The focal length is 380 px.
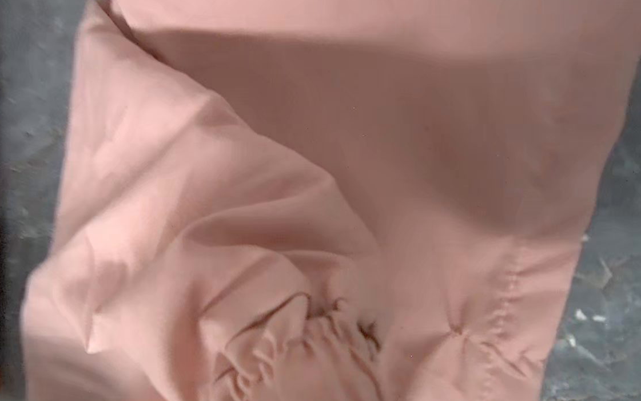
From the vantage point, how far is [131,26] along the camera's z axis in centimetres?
20.7

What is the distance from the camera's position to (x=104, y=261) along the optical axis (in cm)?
18.1

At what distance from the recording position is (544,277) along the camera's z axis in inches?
6.18

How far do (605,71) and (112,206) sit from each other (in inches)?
8.20

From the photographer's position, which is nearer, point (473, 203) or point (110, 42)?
point (473, 203)

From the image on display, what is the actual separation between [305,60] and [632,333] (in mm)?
164

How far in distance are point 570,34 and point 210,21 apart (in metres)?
0.151

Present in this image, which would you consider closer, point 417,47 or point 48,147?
point 417,47

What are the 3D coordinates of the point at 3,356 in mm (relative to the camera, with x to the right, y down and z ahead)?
(-244, 112, 264)

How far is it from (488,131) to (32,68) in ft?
0.926

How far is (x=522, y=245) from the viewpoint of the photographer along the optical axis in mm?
159

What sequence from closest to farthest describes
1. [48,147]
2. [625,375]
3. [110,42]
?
[625,375], [110,42], [48,147]

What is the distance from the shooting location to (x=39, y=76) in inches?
9.93

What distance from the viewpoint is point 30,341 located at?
22.5 cm

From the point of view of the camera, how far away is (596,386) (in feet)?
0.497

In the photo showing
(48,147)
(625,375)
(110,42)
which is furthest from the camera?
(48,147)

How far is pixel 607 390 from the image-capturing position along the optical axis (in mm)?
151

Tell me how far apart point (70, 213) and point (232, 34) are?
0.442ft

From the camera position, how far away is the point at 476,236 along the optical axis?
16.2cm

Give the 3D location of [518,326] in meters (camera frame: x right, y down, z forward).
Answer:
(0.078, 0.048, 0.158)

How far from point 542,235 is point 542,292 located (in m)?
0.021

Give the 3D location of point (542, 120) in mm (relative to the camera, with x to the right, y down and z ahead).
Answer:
(83, -27, 159)

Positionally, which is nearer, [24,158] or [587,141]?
[587,141]
